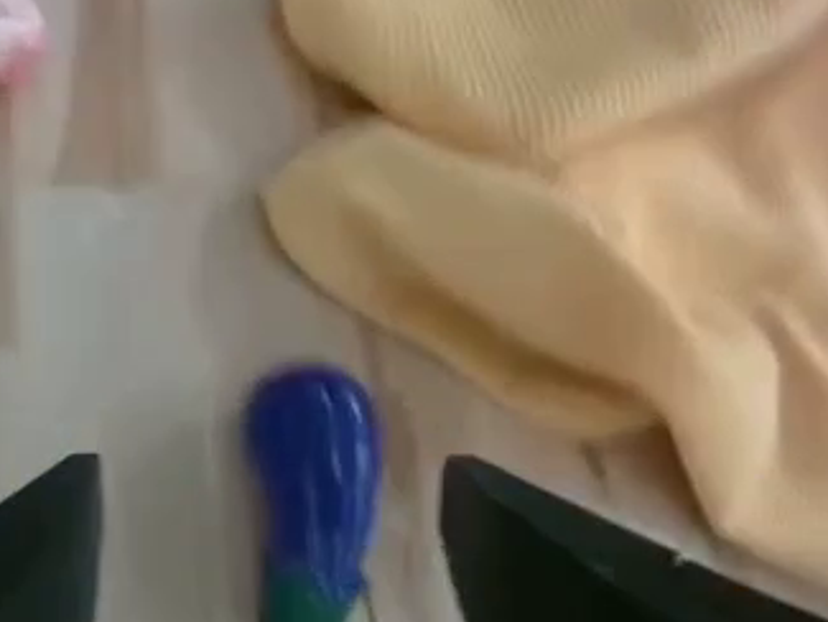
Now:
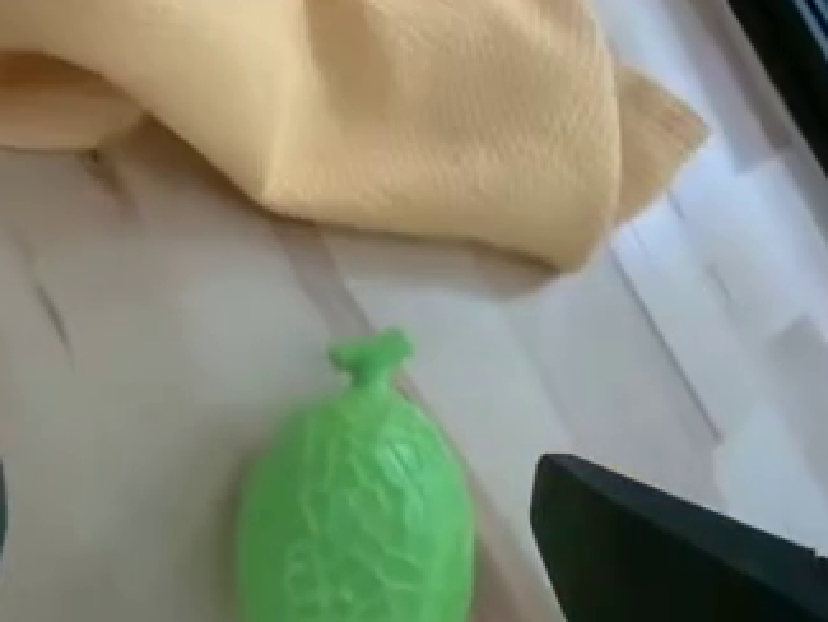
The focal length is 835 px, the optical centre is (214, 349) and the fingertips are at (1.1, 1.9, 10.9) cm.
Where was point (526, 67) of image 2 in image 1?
out of view
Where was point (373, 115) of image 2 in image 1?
[827, 486]
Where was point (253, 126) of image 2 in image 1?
[731, 468]
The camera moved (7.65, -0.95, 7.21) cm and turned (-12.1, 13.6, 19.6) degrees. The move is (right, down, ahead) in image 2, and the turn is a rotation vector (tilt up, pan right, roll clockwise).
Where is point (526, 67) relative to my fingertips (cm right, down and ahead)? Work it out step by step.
Match in image 1: out of view, so can't triangulate
Estimated depth ≈ 22.6 cm
Right of the camera = (x − centre x) × depth ÷ focal length = (526 − 214) × 22.6 ÷ 835 = 8.4 cm
Down from the camera = (y − centre y) × depth ÷ focal length = (67 − 349) × 22.6 ÷ 835 = -7.6 cm
Offset = (right, down, depth) − fingertips = (8.4, -7.6, 22.6) − (1.1, 1.9, 10.9) = (7.3, -9.5, 11.7) cm
Would the fingertips close on that exact spot? no
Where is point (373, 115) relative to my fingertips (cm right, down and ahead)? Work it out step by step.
Match in image 1: (827, 486)
Lens distortion: small
With the camera's turn undone = (827, 486) rotated by (12.1, -13.6, -19.6) degrees = (551, 148)
Parallax in x = 551 − 373 = 178 px
Pixels from centre = 551 − 214 = 337 px
Depth = (focal length × move right − pixels from centre × move ahead) ÷ parallax = (835 × 7.65 − 337 × 7.21) ÷ 178 = (6387.75 − 2429.77) ÷ 178 = 3957.98 ÷ 178 = 22.2 cm
Right of the camera = (x − centre x) × depth ÷ focal length = (373 − 214) × 22.2 ÷ 835 = 4.2 cm
Down from the camera = (y − centre y) × depth ÷ focal length = (115 − 349) × 22.2 ÷ 835 = -6.2 cm
Offset = (right, down, depth) − fingertips = (4.2, -6.2, 22.2) − (1.1, 1.9, 10.9) = (3.1, -8.1, 11.3) cm
Would the fingertips close on that exact spot? no
